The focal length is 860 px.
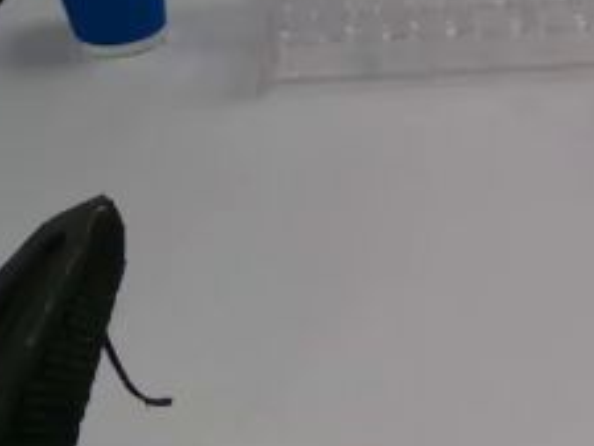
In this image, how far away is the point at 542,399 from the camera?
30.4 centimetres

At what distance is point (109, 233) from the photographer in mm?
113

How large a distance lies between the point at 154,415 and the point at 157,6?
1.019 feet

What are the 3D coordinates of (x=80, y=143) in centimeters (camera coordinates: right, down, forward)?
(-11.6, -4.2, 47.4)

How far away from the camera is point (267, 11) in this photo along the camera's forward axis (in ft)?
1.59

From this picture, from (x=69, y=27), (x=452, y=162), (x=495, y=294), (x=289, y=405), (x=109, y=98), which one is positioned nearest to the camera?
(x=289, y=405)

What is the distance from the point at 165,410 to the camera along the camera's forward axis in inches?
12.58

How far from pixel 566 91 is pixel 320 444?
10.59 inches

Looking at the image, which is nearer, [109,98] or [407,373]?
[407,373]

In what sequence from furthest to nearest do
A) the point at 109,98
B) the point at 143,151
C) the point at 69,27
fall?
the point at 69,27
the point at 109,98
the point at 143,151

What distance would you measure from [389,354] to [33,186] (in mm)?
218

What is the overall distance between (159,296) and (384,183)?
12.3 centimetres

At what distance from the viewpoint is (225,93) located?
502 millimetres

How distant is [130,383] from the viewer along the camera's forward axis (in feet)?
1.08

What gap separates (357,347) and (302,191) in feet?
0.36

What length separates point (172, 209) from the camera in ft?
1.37

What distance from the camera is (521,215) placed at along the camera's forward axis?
38.8cm

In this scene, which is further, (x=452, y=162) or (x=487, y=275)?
(x=452, y=162)

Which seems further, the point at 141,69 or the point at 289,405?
the point at 141,69

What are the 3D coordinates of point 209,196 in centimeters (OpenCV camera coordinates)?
(-4.2, -1.2, 42.3)

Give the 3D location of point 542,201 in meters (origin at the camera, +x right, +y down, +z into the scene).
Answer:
(0.116, -0.010, 0.395)

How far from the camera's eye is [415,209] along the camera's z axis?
0.40 m

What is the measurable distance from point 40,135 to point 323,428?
26.4cm
